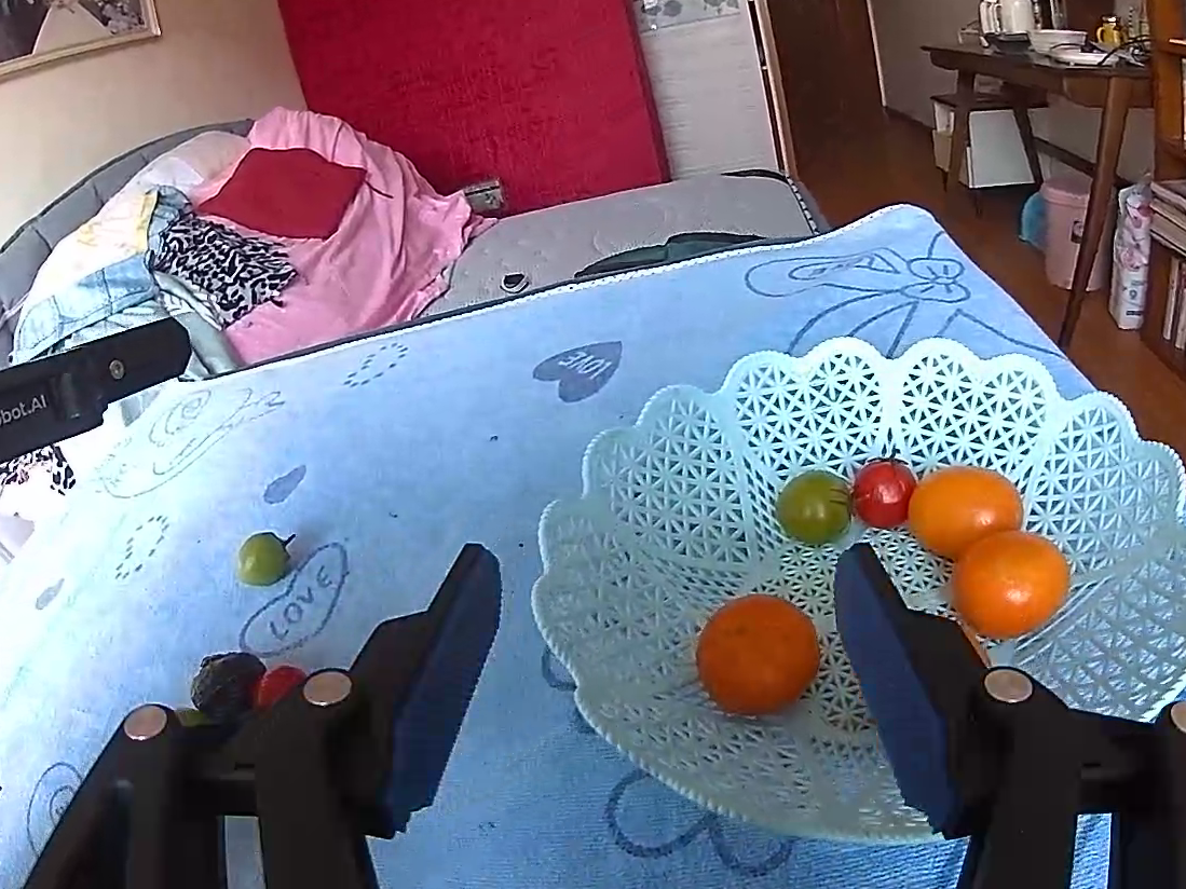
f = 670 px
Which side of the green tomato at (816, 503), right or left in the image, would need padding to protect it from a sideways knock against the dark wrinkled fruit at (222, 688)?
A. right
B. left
B.
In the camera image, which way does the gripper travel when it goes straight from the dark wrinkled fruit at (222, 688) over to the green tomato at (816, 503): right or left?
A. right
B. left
A.
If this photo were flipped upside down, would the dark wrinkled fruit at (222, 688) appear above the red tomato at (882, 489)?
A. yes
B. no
A.
